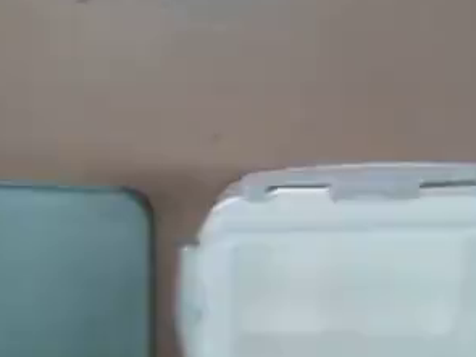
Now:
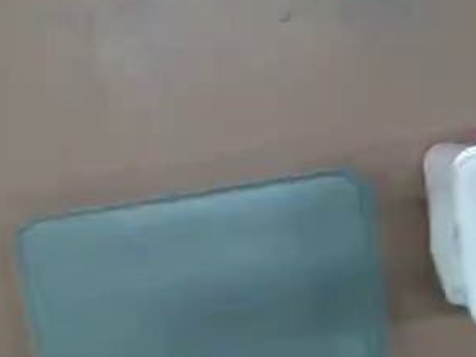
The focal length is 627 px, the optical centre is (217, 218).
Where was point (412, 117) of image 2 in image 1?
[217, 144]
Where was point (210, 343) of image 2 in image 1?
out of view
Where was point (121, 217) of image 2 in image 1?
out of view
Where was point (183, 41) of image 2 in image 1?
out of view
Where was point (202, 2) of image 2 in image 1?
out of view
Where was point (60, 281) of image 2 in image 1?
out of view
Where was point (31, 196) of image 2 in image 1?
out of view
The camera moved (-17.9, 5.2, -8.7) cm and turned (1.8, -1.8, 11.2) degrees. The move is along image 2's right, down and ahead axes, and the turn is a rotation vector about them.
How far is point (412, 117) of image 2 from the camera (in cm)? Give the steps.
Match in image 1: (217, 144)
Lens distortion: small
With the camera's turn undone = (217, 144) rotated by (-1.8, 1.8, -11.2) degrees = (224, 163)
Shift in x = 224 - 412 = -188 px
Pixels from centre = 224 - 217 = 7 px
Depth = (focal length * move right - pixels from centre * move ahead) / shift = (627 * (-17.9) - 7 * (-8.7)) / (-188) = (-11223.3 - (-60.9)) / (-188) = -11162.4 / (-188) = 59.4 cm
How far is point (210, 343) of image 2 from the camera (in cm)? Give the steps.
Match in image 1: out of view, so can't triangulate
Depth by eye ~ 63.1 cm
